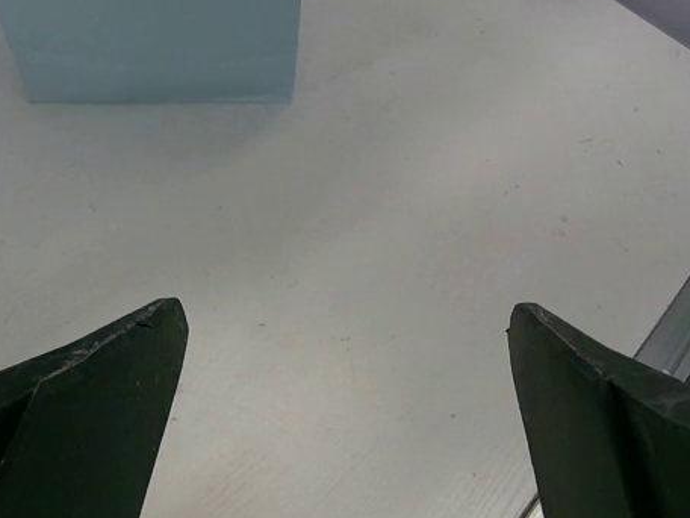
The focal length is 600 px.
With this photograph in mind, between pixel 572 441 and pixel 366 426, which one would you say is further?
pixel 366 426

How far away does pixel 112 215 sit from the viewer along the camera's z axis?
42.8cm

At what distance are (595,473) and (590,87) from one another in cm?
57.6

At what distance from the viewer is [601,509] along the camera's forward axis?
0.295 feet

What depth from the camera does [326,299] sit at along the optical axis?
42.0 centimetres

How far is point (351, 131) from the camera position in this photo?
50.6cm

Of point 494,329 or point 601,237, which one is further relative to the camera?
point 601,237

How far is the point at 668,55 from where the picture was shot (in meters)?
0.637

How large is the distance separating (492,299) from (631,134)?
25.5 cm

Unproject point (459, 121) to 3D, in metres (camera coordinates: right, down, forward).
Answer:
(0.103, -0.124, 0.532)

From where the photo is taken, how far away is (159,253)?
418 millimetres

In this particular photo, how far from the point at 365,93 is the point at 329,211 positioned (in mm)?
137

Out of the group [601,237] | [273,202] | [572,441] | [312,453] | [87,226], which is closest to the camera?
[572,441]

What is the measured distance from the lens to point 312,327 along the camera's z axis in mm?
408

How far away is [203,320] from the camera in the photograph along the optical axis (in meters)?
0.398

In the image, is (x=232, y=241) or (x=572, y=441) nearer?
(x=572, y=441)

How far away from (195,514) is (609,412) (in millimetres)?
305

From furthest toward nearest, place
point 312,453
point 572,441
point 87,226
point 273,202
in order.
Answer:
point 273,202 → point 87,226 → point 312,453 → point 572,441

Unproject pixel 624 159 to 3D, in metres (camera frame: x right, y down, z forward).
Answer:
(0.260, -0.092, 0.540)

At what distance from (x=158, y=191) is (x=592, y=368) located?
0.398 metres

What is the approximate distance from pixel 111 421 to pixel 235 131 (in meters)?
0.402

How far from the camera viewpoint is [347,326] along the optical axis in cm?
41.2

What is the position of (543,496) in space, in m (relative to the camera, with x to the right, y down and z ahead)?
(0.041, 0.049, 0.121)
